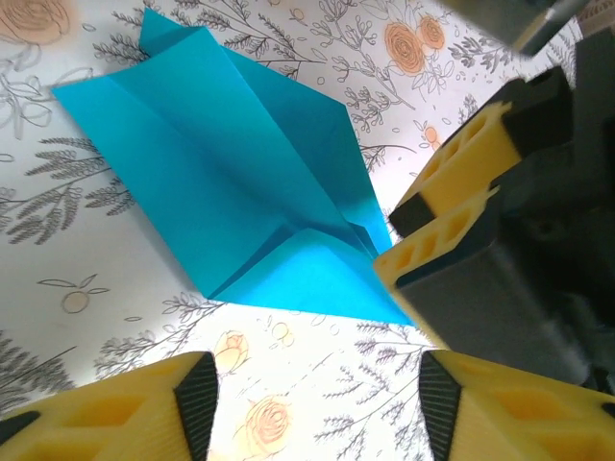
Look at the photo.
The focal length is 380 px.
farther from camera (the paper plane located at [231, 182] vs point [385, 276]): The paper plane located at [231, 182].
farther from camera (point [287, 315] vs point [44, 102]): Point [287, 315].
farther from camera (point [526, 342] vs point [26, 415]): Point [526, 342].
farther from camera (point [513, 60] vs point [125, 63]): Point [513, 60].
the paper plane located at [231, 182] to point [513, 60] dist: 32.6 cm.
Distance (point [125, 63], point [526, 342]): 18.4 cm.
